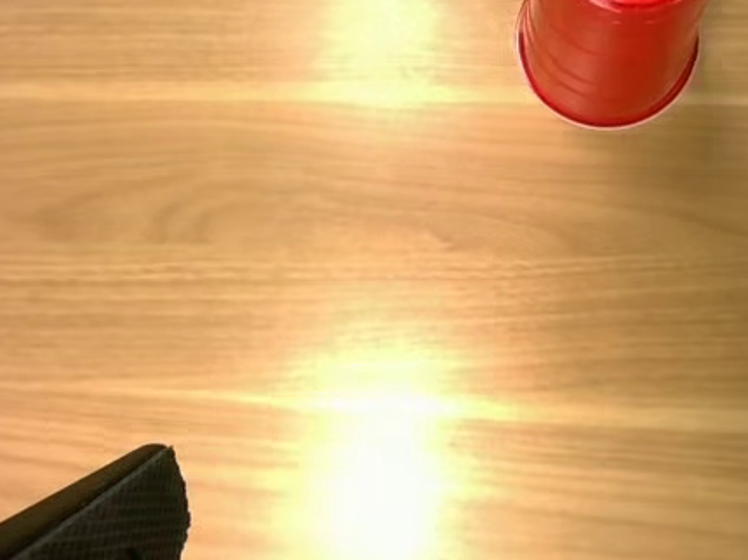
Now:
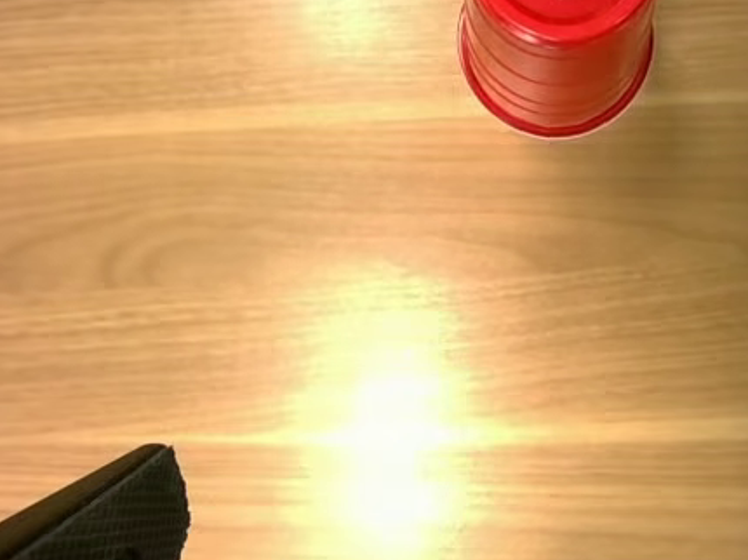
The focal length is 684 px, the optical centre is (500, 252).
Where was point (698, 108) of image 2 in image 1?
[737, 110]
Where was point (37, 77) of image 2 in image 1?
[119, 42]
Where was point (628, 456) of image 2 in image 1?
[655, 443]
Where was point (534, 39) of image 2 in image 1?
[605, 2]
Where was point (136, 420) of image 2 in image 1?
[169, 373]
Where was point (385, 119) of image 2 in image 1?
[441, 101]
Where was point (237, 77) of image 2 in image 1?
[306, 53]
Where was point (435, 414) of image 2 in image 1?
[466, 388]
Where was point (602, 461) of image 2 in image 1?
[628, 446]
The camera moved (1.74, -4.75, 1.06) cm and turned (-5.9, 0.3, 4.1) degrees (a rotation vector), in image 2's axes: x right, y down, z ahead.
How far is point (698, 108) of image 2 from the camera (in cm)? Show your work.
Match in image 1: (737, 110)
Lens distortion: small
With the camera's turn undone = (737, 110) rotated by (5.9, -0.3, -4.1) degrees = (726, 18)
Disparity in y = 18 - 108 = -90 px
Pixels from centre = 18 - 252 = -234 px
Depth = (focal length · move down - pixels from centre · move ahead) / disparity = (684 · (-4.75) - (-234) · 1.06) / (-90) = (-3249 - (-248.04)) / (-90) = -3000.96 / (-90) = 33.3 cm
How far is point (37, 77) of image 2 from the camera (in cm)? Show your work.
Match in image 1: (119, 42)
Lens distortion: small
With the camera's turn undone = (119, 42) rotated by (5.9, -0.3, -4.1) degrees = (83, -9)
Disparity in y = -9 - 77 = -86 px
Pixels from centre = -9 - 252 = -261 px
Depth = (focal length · move down - pixels from centre · move ahead) / disparity = (684 · (-4.75) - (-261) · 1.06) / (-86) = (-3249 - (-276.66)) / (-86) = -2972.34 / (-86) = 34.6 cm
